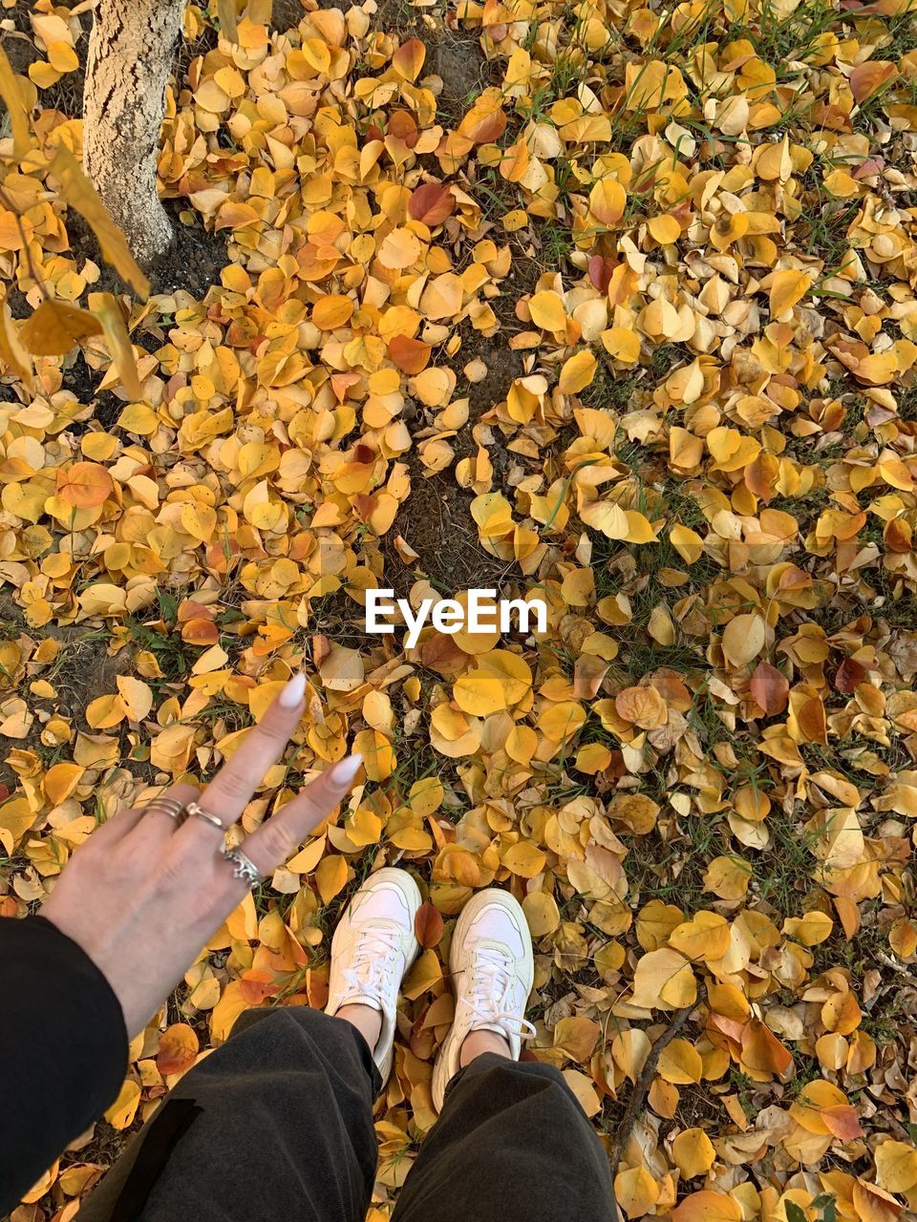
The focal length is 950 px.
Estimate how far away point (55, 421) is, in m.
1.175
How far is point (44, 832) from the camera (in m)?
1.113
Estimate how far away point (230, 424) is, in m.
1.160
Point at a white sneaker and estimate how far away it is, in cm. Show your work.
Position in the image: (488, 980)
Opposite edges: (439, 1109), (507, 893)
Apparent size = sqrt((507 - 439)^2 + (1109 - 893)^2) = 226 px
Actual size ≈ 25.0 cm
Distance from the camera = focal length * actual size / apparent size = 950 * 25.0 / 226 = 105.1 cm
